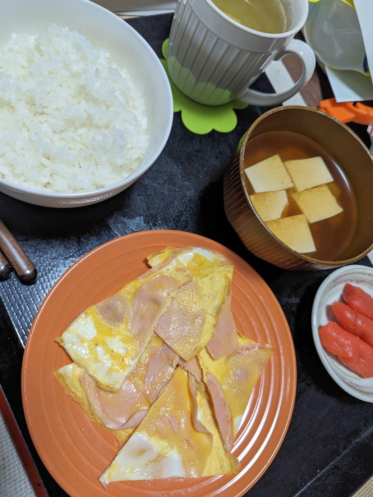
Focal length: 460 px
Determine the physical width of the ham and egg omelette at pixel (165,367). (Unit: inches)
Approximately 6.3 inches.
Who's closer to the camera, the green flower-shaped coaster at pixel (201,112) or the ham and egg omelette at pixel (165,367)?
The ham and egg omelette.
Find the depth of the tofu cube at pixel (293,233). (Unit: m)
Approximately 0.356 metres.
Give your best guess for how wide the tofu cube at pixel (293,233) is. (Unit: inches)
Approximately 1.0 inches.
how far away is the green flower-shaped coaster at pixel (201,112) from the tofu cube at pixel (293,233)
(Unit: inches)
Approximately 5.2 inches.
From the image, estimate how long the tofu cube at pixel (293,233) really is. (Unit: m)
Approximately 0.042 metres.
